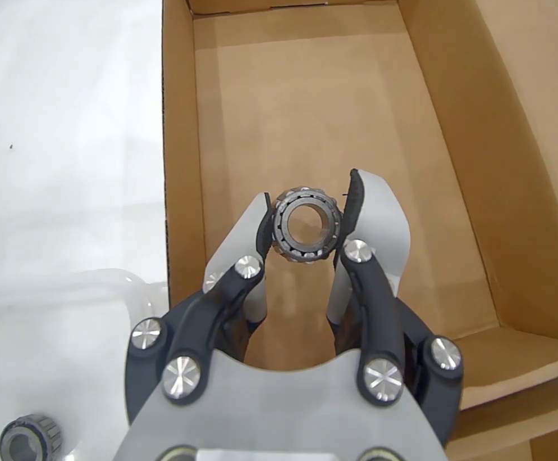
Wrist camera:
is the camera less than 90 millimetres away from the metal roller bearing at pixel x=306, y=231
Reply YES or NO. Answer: NO
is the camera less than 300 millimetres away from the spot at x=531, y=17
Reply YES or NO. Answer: YES
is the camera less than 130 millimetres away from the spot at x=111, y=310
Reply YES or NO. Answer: NO
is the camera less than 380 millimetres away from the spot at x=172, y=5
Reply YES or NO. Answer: YES
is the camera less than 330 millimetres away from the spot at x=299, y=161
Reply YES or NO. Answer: YES
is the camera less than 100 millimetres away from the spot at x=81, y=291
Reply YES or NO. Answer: NO
